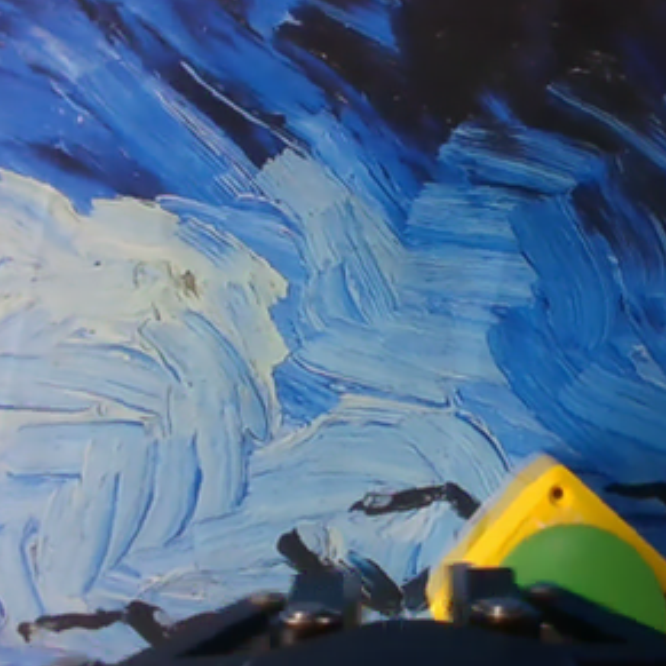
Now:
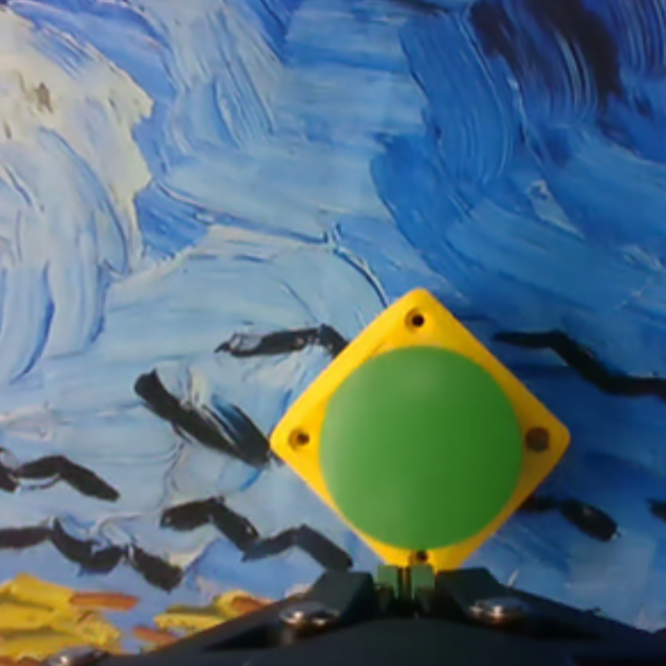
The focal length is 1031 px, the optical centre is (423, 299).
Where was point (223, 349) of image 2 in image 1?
[357, 507]
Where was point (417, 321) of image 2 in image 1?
[557, 494]
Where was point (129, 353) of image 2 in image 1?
[272, 514]
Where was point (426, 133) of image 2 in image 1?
[536, 305]
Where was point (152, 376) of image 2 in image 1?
[293, 535]
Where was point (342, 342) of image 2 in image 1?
[468, 499]
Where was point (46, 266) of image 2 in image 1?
[195, 437]
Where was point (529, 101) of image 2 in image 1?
[628, 274]
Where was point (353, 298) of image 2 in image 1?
[475, 457]
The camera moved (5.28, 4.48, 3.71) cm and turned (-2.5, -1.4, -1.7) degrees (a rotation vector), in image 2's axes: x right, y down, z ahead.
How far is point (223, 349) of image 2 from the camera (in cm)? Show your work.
Match in image 1: (357, 507)
Lens distortion: small
Corrected for the turn = (357, 507) rotated by (2.5, 1.4, 1.7) degrees = (377, 459)
Disparity in x = 377 - 223 = 154 px
Pixels from centre = 377 - 423 = -46 px
Depth = (focal length * move right - pixels from centre * move ahead) / disparity = (1031 * 5.28 - (-46) * 3.71) / 154 = (5443.68 - (-170.66)) / 154 = 5614.34 / 154 = 36.5 cm
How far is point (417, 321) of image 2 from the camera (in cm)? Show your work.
Match in image 1: (557, 494)
Lens distortion: small
Corrected for the turn = (557, 494) rotated by (2.5, 1.4, 1.7) degrees = (576, 453)
Disparity in x = 576 - 417 = 159 px
Pixels from centre = 576 - 423 = 153 px
Depth = (focal length * move right - pixels from centre * move ahead) / disparity = (1031 * 5.28 - 153 * 3.71) / 159 = (5443.68 - 567.63) / 159 = 4876.05 / 159 = 30.7 cm
